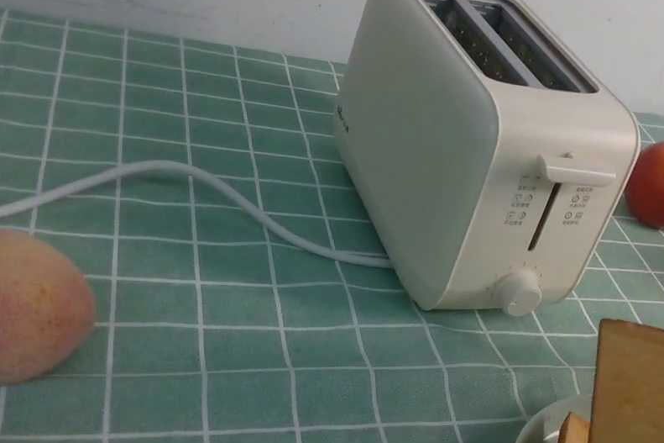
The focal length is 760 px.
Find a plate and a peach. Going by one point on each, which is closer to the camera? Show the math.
Plate: pixel (539, 435), depth ≈ 45.9 cm
Peach: pixel (9, 309), depth ≈ 34.4 cm
Comparison: 34.4 < 45.9
Closer: peach
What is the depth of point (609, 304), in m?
0.615
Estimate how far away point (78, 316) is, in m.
0.374
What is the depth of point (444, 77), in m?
0.467
